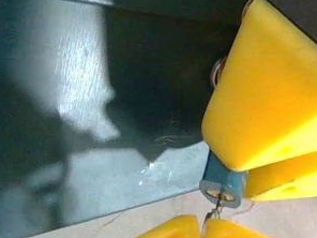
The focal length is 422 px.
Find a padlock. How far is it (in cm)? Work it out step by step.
Position in the image: (225, 184)
Edges: (202, 175), (243, 188)
Apparent size = √((243 - 202)² + (188 - 175)²) = 43 px
Real size ≈ 1.1 cm
Depth = focal length · real size / apparent size = 422 · 1.1 / 43 = 10.8 cm
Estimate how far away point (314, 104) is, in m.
0.085
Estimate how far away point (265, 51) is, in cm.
9.3
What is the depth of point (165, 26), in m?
0.103
